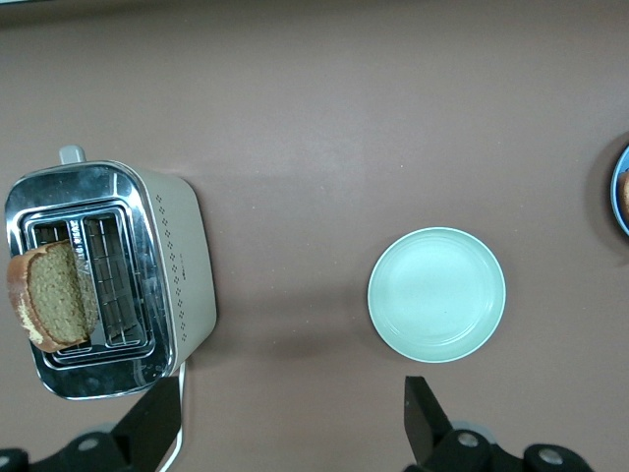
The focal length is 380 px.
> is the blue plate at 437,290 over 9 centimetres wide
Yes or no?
yes
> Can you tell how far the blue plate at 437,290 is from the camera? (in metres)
Approximately 0.56 metres.
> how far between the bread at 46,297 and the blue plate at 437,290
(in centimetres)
Straight line: 48 centimetres.
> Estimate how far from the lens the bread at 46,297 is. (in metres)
Somewhere near 0.36 metres.
